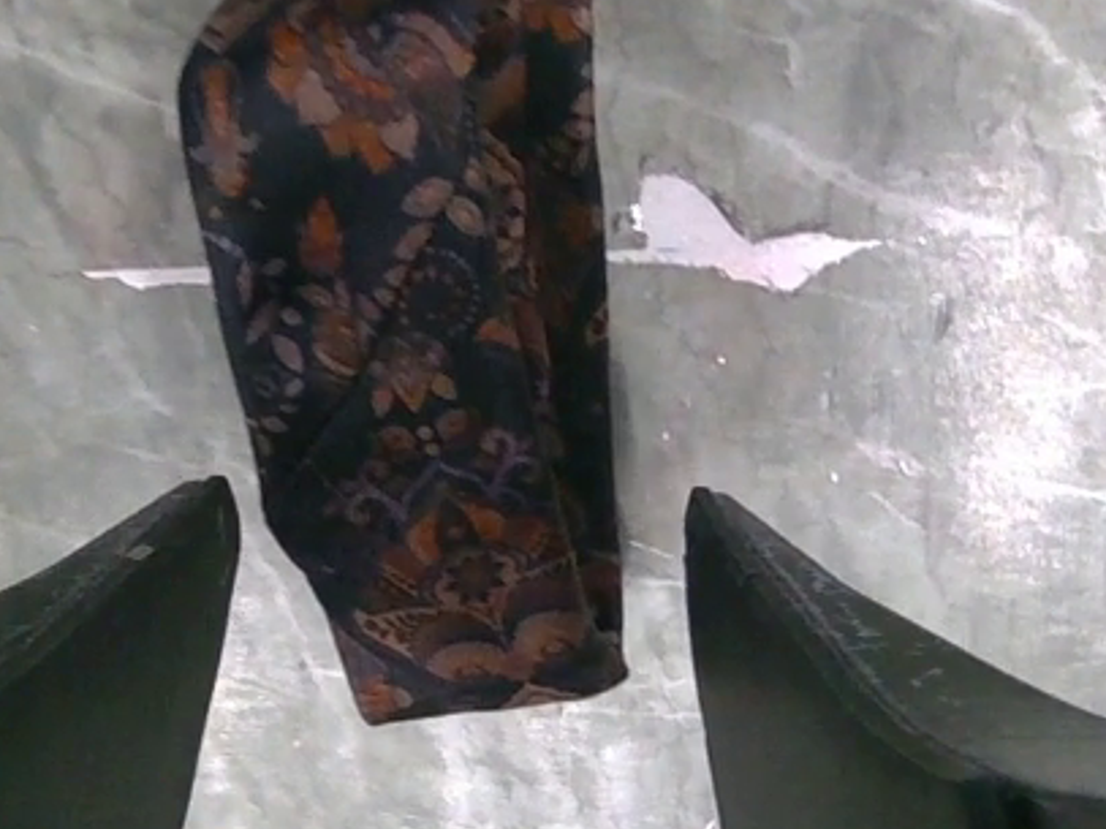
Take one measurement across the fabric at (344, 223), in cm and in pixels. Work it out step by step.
Physical size ≈ 5.5 cm
Opposite edges: (204, 231), (603, 209)
Size in the image = √((603 − 204)² + (231 − 209)²) = 400 px
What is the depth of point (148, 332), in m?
0.180
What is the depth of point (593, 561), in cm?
18.0
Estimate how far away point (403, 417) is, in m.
0.157
